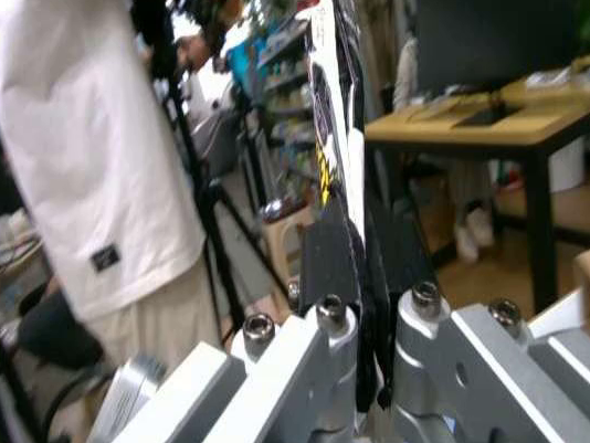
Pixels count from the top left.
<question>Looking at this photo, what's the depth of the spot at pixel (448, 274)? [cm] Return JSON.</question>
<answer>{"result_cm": 196.8}</answer>
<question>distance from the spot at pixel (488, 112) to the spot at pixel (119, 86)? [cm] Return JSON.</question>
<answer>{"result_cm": 113.5}</answer>
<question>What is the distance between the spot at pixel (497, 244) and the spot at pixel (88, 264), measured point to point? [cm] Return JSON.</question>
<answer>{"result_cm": 205.3}</answer>
